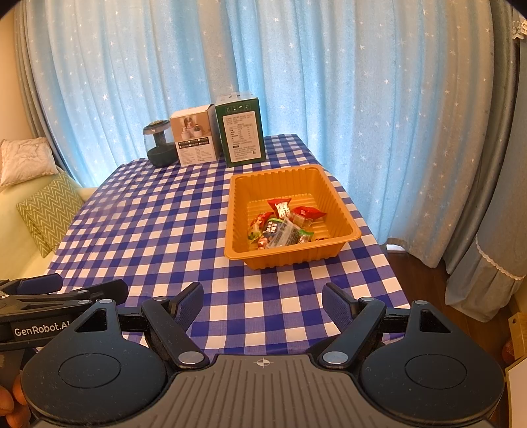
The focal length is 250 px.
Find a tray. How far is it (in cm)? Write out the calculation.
Position in the image: (343, 211)
Opposite edges: (226, 225), (346, 207)
Apparent size = sqrt((346 - 226)^2 + (225 - 207)^2) = 121 px
Actual size: about 21.8 cm
Distance from the camera = focal length * actual size / apparent size = 250 * 21.8 / 121 = 45.0 cm
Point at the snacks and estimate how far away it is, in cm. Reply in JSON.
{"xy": [283, 224], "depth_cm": 45.9}
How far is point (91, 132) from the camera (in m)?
1.16
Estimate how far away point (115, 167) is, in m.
1.29
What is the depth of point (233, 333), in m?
0.34
